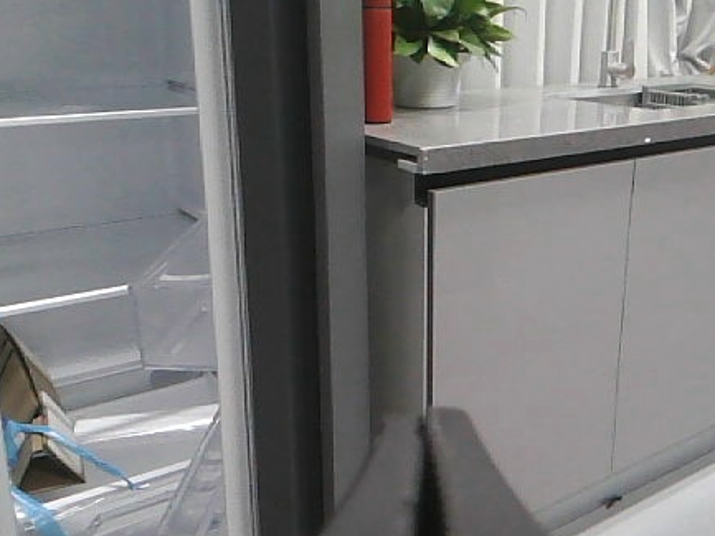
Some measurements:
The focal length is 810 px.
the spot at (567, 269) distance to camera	140 cm
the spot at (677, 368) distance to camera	167 cm
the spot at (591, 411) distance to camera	152 cm
